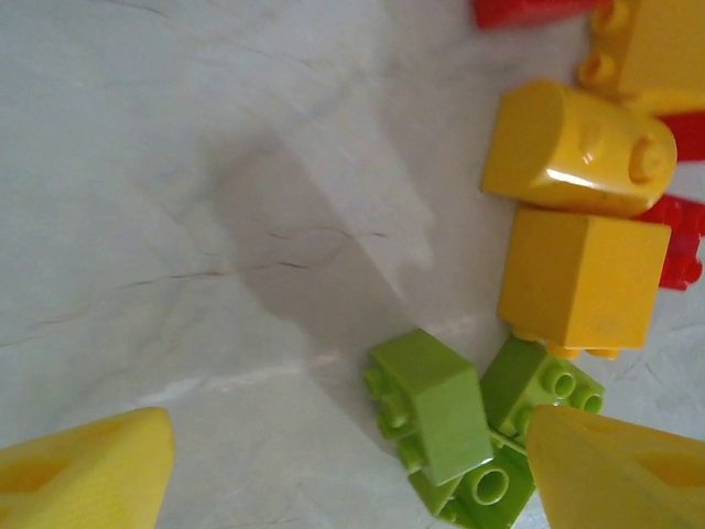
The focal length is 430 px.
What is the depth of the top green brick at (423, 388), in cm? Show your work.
Real size: about 4.3 cm
Edge pixels: (406, 334), (454, 480)
Size in the image = sqrt((454 - 406)^2 + (480 - 334)^2) = 154 px
Depth = focal length * real size / size in the image = 430 * 4.3 / 154 = 12.0 cm
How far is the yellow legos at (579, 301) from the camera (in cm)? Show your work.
Real size: about 4.3 cm
Edge pixels: (571, 357), (592, 215)
Size in the image = sqrt((592 - 571)^2 + (357 - 215)^2) = 144 px
Depth = focal length * real size / size in the image = 430 * 4.3 / 144 = 12.8 cm
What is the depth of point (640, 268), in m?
0.125
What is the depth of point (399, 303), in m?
0.140
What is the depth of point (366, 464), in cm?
14.7
